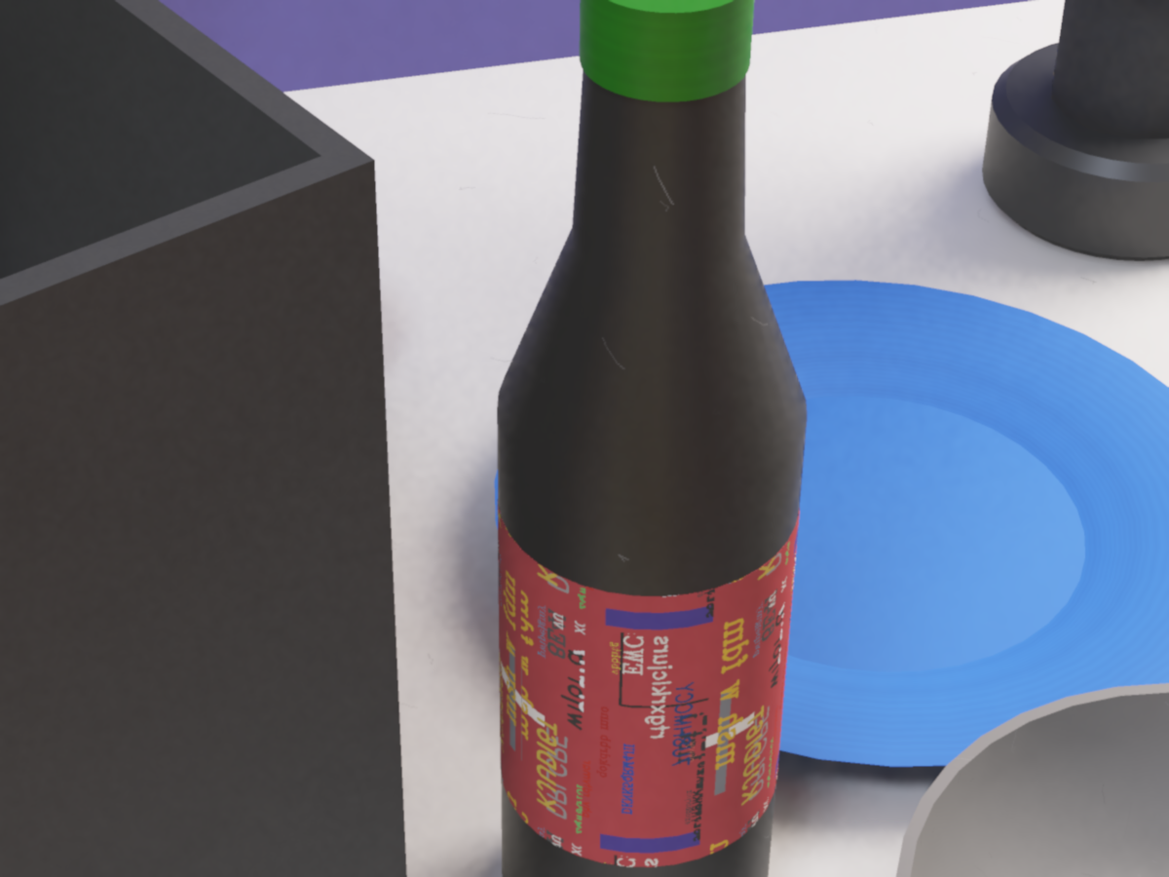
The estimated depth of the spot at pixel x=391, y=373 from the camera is 72.5 cm.
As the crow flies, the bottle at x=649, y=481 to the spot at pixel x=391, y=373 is 27.3 cm.
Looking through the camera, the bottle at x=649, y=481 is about 46.3 cm away.
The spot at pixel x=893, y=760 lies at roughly 58.5 cm from the camera.
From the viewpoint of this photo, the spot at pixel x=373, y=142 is 82.5 cm away.
